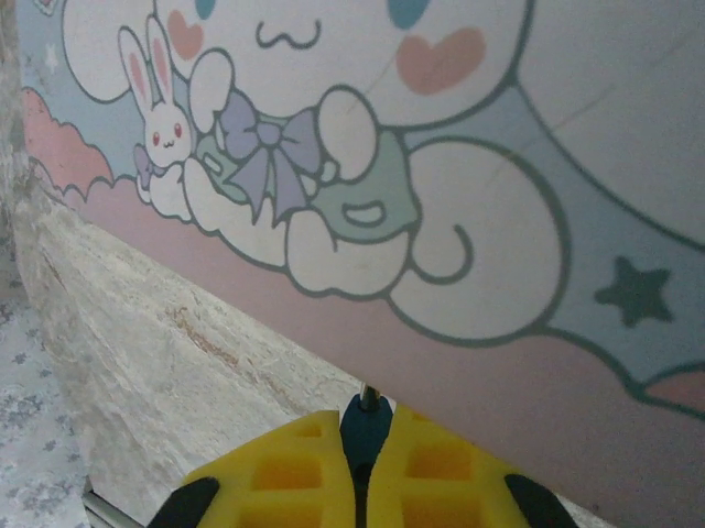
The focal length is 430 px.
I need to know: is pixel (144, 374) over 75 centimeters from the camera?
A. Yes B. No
B
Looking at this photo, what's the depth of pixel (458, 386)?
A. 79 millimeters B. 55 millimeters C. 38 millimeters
B
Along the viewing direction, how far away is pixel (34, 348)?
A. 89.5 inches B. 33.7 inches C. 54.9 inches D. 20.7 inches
D
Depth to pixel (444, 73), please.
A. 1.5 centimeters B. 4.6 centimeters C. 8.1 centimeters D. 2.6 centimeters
B
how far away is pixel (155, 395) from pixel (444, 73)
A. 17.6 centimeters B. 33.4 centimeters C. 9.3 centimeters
B
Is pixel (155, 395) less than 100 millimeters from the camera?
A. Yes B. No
B
